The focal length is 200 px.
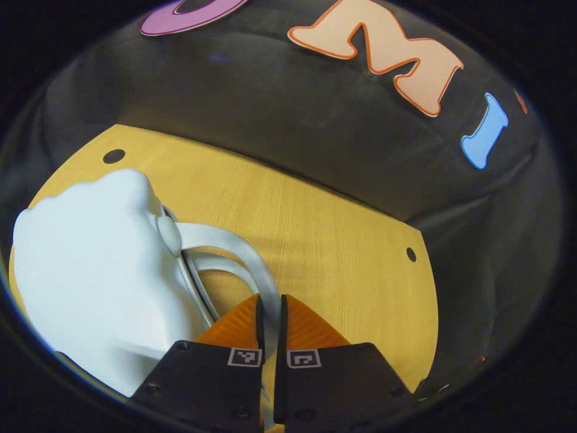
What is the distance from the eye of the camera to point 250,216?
0.334m

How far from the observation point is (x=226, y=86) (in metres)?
0.262

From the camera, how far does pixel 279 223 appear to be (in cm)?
35.1

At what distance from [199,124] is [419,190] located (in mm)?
569

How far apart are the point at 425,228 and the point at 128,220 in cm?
66.1

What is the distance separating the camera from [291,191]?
1.371ft

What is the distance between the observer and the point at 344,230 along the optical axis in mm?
415

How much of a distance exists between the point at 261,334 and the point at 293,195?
1.149ft

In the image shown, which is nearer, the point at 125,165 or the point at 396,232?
the point at 125,165

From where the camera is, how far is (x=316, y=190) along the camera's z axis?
0.456m

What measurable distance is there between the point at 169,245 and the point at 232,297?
5.54 inches

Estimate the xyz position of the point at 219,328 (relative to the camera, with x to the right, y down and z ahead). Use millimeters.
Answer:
(-38, 72, 87)

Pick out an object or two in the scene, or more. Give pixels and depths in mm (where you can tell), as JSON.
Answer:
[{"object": "handle", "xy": [247, 252], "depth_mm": 149}, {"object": "suitcase", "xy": [97, 276]}, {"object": "table", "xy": [325, 240], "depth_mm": 372}]

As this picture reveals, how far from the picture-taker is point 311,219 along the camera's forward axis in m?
0.392

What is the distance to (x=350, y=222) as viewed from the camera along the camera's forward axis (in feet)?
1.441

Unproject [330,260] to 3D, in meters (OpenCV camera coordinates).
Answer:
(0.079, 0.094, 0.348)

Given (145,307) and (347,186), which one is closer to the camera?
(145,307)

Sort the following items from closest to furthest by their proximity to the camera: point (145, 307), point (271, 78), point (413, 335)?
point (145, 307) → point (271, 78) → point (413, 335)
